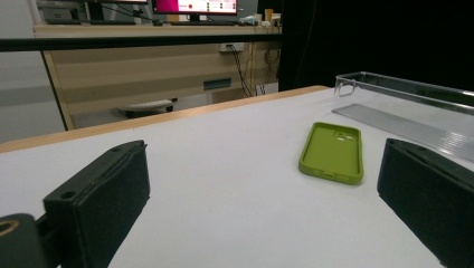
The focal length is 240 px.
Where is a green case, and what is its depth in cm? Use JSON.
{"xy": [331, 154], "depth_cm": 34.0}
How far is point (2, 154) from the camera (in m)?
0.324
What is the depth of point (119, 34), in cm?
121.3
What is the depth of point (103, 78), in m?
1.272
